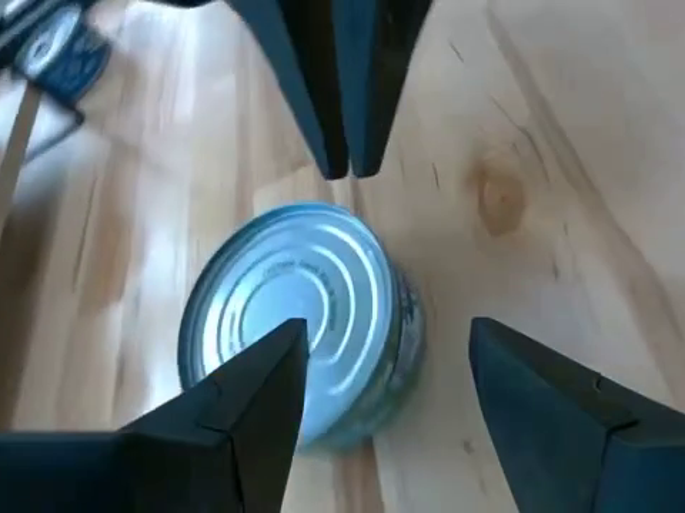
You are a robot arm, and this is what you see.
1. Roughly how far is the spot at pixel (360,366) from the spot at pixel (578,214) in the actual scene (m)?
about 0.088 meters
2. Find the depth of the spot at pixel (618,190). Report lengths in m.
about 0.147 meters
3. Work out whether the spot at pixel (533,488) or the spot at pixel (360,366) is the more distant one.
the spot at pixel (360,366)
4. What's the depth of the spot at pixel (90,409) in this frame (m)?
about 0.225 meters
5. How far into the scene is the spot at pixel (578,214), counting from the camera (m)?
about 0.150 meters
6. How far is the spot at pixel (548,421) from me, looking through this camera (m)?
about 0.071 meters
